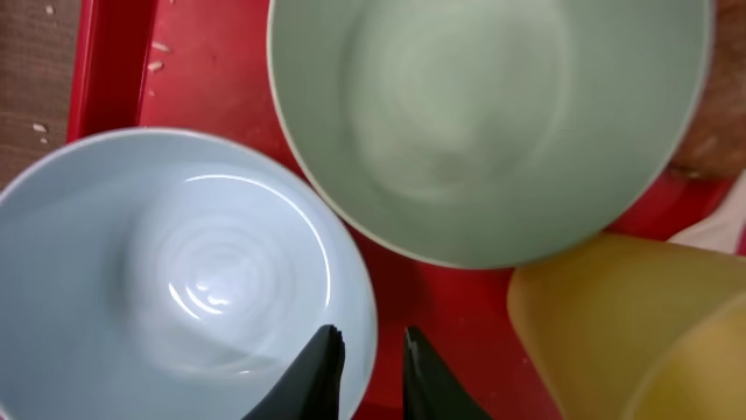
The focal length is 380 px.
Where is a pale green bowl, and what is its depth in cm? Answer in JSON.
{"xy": [490, 117], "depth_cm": 15.2}
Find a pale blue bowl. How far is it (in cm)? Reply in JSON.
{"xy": [176, 280], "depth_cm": 15.7}
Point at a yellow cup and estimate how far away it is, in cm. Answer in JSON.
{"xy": [630, 327], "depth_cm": 9.0}
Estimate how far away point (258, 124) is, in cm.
14.8
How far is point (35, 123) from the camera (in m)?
0.146
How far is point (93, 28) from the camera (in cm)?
12.5
